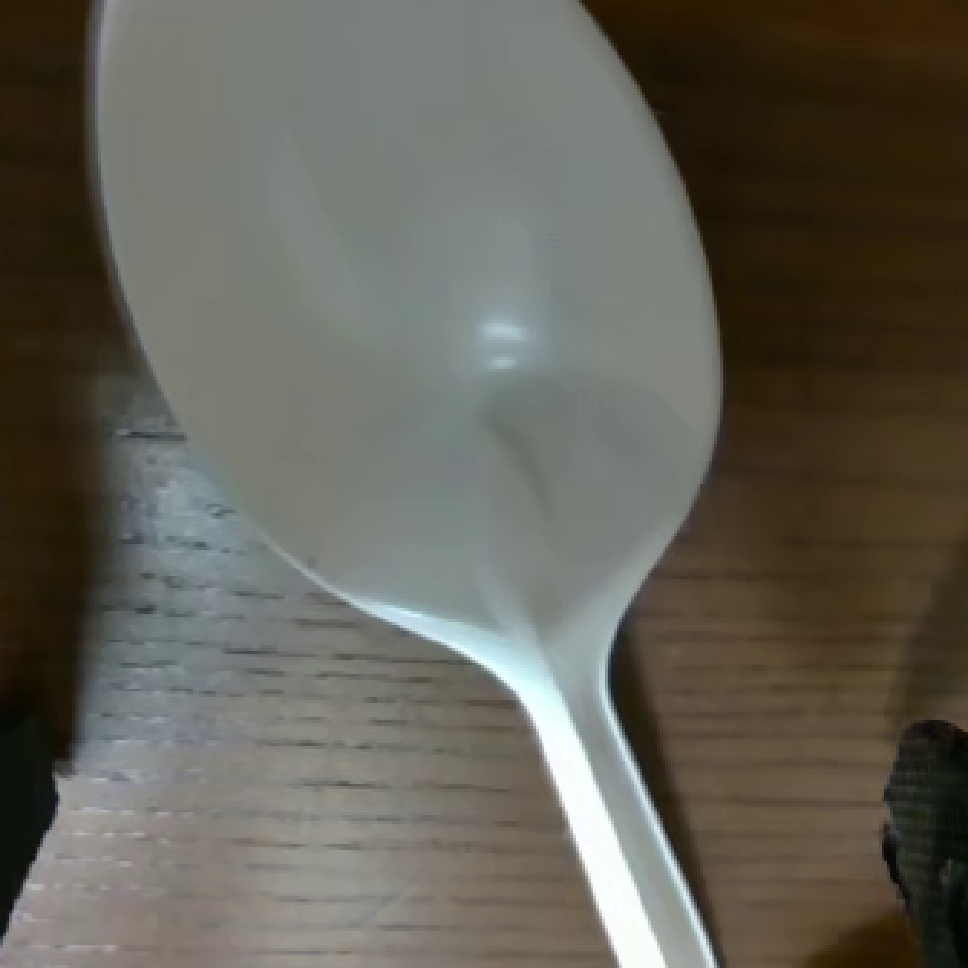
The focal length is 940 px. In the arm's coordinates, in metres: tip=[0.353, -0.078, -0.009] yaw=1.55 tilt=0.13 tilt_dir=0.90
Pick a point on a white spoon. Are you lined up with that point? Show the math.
White spoon: at (407, 260)
Going straight down, the gripper lands at: (453, 740)
Error right in the picture ≈ -0.004 m
Error up in the picture ≈ 0.054 m
Picture right, in the arm's axes = (cos(yaw), sin(yaw)) = (cos(1.55), sin(1.55)) = (0.021, 1.000)
Picture up, in the arm's axes = (-sin(yaw), cos(yaw)) = (-1.000, 0.021)
Move = error right × picture right + error up × picture up = -0.004 × (0.021, 1.000) + 0.054 × (-1.000, 0.021) = (-0.054, -0.003) m
New position = tip + move = (0.353, -0.078) + (-0.054, -0.003) = (0.299, -0.081) m
Length of the move = √((-0.054)² + (-0.003)²) = 0.054 m
Lined up (within 0.02 m)? 0.054 ≥ 0.02, so no
